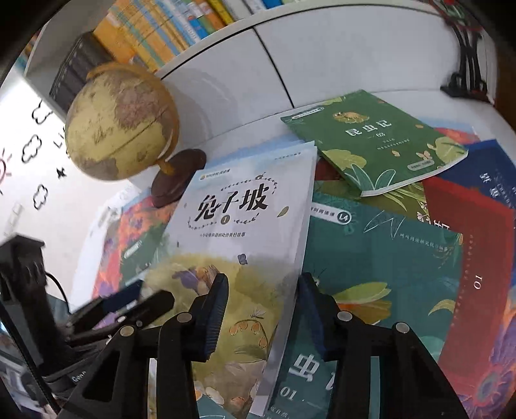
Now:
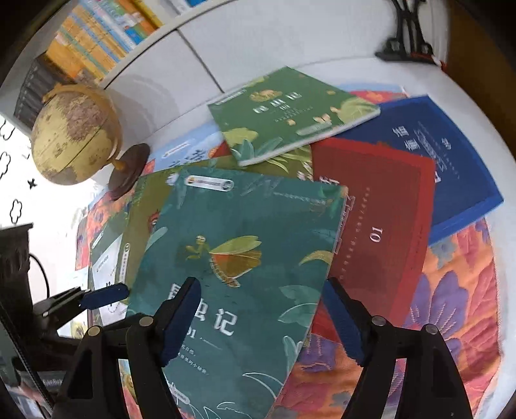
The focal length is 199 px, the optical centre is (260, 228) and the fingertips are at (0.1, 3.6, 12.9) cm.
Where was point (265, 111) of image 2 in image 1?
[359, 135]
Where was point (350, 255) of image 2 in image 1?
[460, 303]
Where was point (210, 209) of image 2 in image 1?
[322, 243]
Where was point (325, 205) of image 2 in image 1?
[447, 252]
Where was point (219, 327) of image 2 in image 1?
[331, 388]
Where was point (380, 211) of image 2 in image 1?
[481, 259]
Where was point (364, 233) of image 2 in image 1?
[470, 281]
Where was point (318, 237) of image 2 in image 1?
[443, 285]
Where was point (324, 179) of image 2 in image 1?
[437, 223]
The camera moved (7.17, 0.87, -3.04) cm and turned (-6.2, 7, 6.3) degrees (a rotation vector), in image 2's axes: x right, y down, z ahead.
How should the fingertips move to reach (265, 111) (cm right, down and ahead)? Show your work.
Match in image 1: (359, 135)
Lens distortion: too large to triangulate
Depth by eye: about 22.6 cm
Right of the camera: about 0.6 cm
Down from the camera: about -15.2 cm
Offset = (right, down, depth) - fingertips = (0.6, -15.2, 22.6) - (0.1, 3.6, 12.9) = (0.5, -18.8, 9.7) cm
Is that point where the fingertips would close? no
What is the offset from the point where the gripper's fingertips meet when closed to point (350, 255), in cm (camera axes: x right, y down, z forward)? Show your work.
Match in image 1: (460, 303)
Lens distortion: too large to triangulate
Depth by eye: about 13.1 cm
Right of the camera: about 6.4 cm
Down from the camera: about 1.9 cm
Offset = (right, down, depth) - fingertips = (6.4, 1.9, 13.1) - (0.1, 3.6, 12.9) = (6.3, -1.7, 0.2) cm
Is that point where the fingertips would close? no
